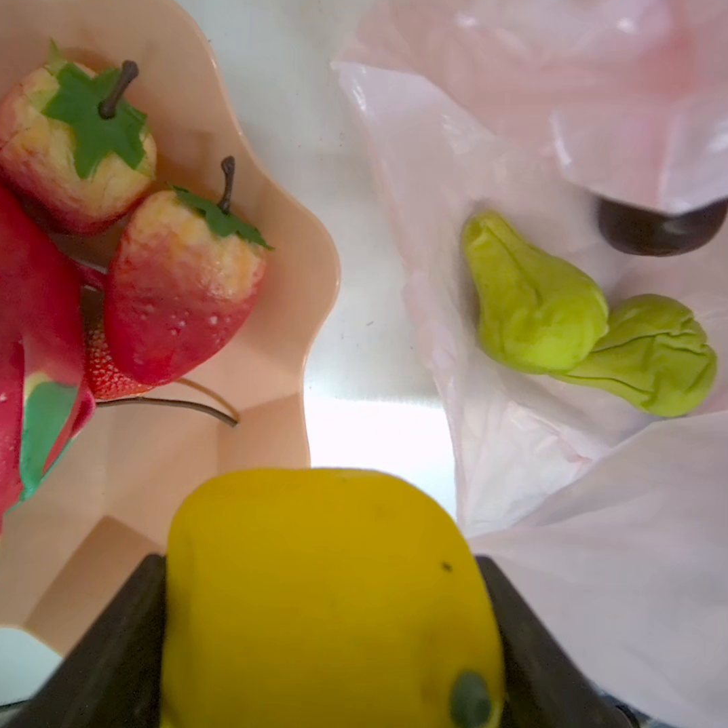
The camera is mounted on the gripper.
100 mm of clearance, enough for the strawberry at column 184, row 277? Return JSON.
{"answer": true}

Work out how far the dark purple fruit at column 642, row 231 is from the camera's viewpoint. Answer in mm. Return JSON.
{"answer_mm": 261}

